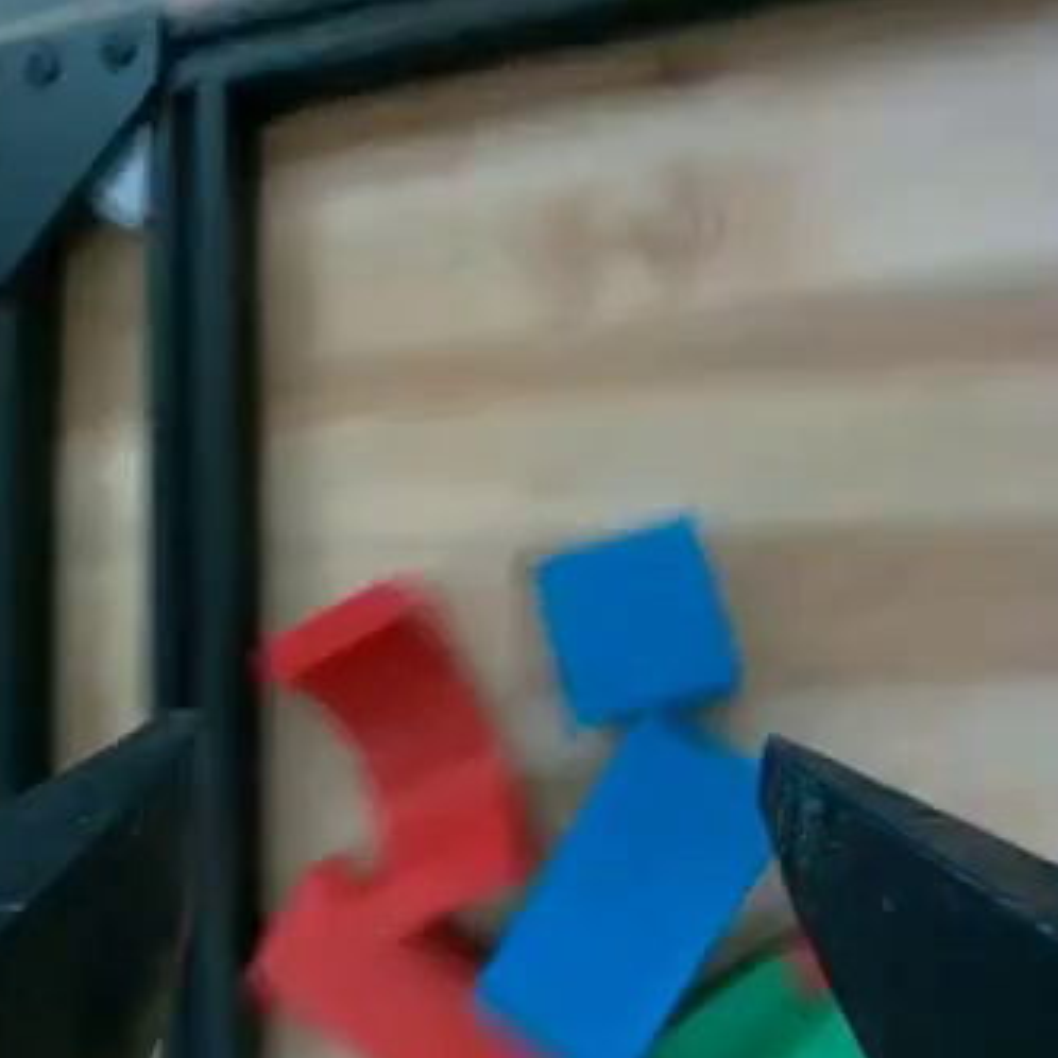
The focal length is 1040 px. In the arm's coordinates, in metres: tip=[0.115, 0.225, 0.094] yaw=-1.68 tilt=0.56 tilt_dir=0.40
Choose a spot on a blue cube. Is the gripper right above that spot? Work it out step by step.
Blue cube: pixel (635, 616)
Spot straight below the gripper: (587, 739)
Offset right in the picture ≈ 0.012 m
Offset up in the picture ≈ 0.022 m
Picture right, in the arm's axes = (cos(yaw), sin(yaw)) = (cos(-1.68), sin(-1.68)) = (-0.109, -0.994)
Picture up, in the arm's axes = (-sin(yaw), cos(yaw)) = (0.994, -0.109)
Move = offset right * picture right + offset up * picture up = 0.012 * (-0.109, -0.994) + 0.022 * (0.994, -0.109) = (0.021, -0.014) m
Goal = tip + move = (0.115, 0.225) + (0.021, -0.014) = (0.136, 0.211) m
Distance to move = sqrt(0.021^2 + (-0.014)^2) = 0.025 m
Lined up (within 0.02 m)? 0.025 >= 0.02, so no
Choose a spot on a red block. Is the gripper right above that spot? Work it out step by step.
Red block: pixel (390, 712)
Spot straight below the gripper: (587, 739)
Offset right in the picture ≈ -0.038 m
Offset up in the picture ≈ 0.006 m
Picture right, in the arm's axes = (cos(yaw), sin(yaw)) = (cos(-1.68), sin(-1.68)) = (-0.109, -0.994)
Picture up, in the arm's axes = (-sin(yaw), cos(yaw)) = (0.994, -0.109)
Move = offset right * picture right + offset up * picture up = -0.038 * (-0.109, -0.994) + 0.006 * (0.994, -0.109) = (0.010, 0.037) m
Goal = tip + move = (0.115, 0.225) + (0.010, 0.037) = (0.125, 0.262) m
Distance to move = sqrt(0.010^2 + 0.037^2) = 0.038 m
Lined up (within 0.02 m)? 0.038 >= 0.02, so no
